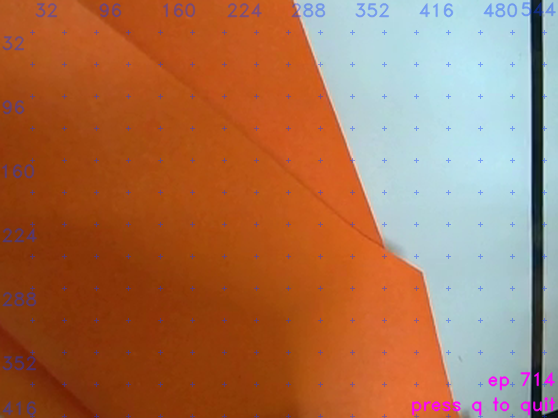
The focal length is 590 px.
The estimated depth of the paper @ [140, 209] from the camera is 7.3 cm.
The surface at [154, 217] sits 7.4 cm from the camera.
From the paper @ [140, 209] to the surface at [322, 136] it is 3.2 cm.
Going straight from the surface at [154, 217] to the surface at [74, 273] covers 1.2 cm.
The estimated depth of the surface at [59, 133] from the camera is 6.8 cm.
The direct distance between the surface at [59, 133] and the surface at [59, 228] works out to 1.1 cm.
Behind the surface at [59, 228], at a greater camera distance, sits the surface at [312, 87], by 2.2 cm.
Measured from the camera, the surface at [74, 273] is 7.0 cm away.
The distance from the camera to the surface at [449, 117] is 10.9 cm.
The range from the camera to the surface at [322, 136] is 9.1 cm.
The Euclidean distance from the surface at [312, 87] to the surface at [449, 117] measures 3.3 cm.
